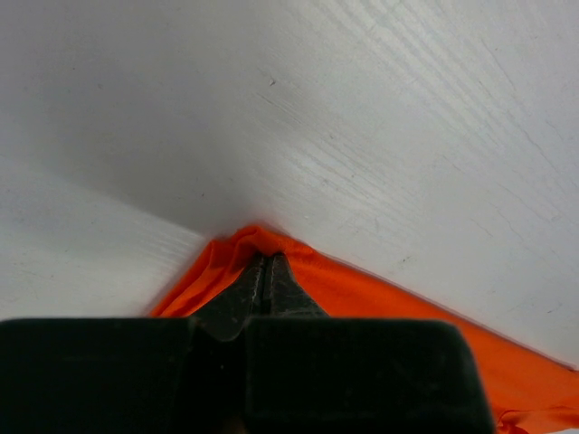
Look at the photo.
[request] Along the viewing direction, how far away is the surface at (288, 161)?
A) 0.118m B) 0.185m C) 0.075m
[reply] A
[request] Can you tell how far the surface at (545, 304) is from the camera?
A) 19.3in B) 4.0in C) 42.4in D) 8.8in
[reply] D
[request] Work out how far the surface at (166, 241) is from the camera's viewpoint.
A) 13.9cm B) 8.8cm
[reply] A
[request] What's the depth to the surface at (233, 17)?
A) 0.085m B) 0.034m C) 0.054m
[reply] A
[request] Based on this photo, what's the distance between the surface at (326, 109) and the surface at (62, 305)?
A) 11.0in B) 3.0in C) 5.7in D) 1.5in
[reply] C
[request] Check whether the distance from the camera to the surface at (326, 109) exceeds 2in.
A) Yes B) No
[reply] A
